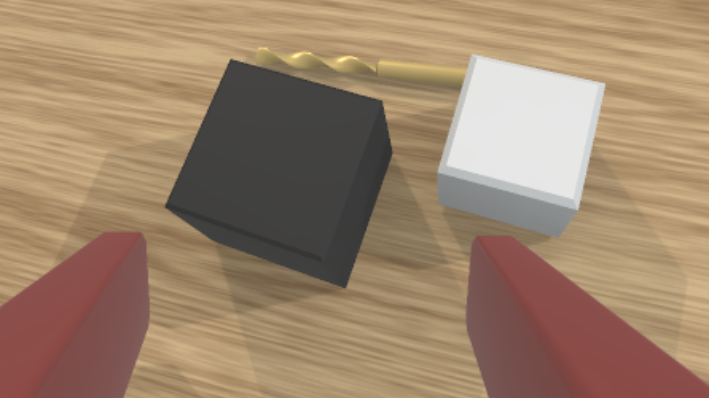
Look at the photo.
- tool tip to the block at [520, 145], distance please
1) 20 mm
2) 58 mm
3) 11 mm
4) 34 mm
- 2) 58 mm
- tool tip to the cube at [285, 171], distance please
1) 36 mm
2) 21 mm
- 1) 36 mm
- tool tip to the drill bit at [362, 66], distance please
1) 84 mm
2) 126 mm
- 1) 84 mm
